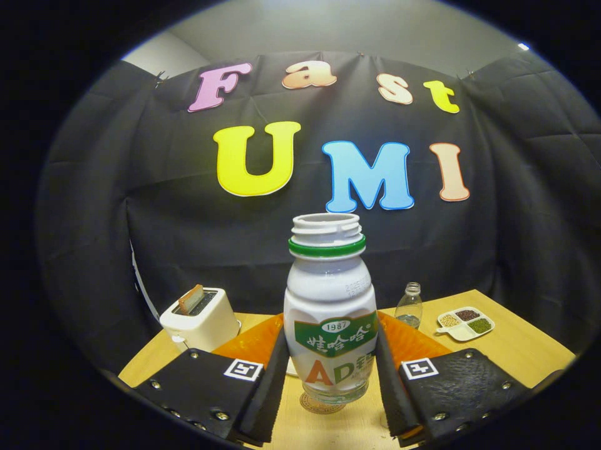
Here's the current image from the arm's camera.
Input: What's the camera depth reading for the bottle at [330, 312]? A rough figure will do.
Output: Maybe 9 cm.
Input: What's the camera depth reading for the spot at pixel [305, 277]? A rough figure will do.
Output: Maybe 10 cm.
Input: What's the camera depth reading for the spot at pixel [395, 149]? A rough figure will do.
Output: Maybe 67 cm.
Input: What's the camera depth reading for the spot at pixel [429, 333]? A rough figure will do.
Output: Maybe 39 cm.
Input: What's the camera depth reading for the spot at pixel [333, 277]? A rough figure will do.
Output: Maybe 9 cm.
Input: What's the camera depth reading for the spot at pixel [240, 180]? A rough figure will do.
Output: Maybe 67 cm.
